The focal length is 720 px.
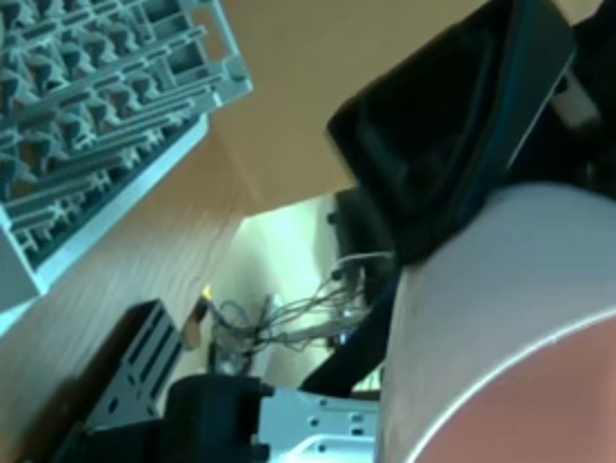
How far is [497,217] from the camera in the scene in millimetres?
132

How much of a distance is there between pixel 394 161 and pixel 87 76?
0.555 meters

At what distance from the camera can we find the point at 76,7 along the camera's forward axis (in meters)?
0.694

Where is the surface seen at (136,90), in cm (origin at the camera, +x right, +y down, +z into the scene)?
(-17.1, -14.3, 75.0)

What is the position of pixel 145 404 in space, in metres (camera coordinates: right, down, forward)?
(-0.145, 0.156, 0.661)

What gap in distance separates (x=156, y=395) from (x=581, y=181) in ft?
1.828

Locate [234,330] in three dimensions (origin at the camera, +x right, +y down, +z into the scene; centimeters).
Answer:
(-9.1, 12.6, 92.7)

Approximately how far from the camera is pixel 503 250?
0.354ft

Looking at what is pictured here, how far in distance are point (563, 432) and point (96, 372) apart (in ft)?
1.794

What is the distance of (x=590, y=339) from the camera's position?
0.463 ft

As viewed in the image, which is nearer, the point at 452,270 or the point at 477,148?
the point at 452,270

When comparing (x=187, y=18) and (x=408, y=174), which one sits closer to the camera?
(x=408, y=174)

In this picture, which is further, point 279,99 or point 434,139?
point 279,99

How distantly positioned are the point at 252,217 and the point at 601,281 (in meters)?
0.979

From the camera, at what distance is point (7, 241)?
426mm

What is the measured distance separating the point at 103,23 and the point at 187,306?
303mm

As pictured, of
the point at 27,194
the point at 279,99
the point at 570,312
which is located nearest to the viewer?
the point at 570,312

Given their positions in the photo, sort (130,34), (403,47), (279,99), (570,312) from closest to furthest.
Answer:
(570,312)
(130,34)
(403,47)
(279,99)

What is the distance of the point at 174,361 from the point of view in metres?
0.733

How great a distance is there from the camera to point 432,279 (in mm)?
119

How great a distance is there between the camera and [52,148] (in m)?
0.619

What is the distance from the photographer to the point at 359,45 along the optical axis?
0.909m

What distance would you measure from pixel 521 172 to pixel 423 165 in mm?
44
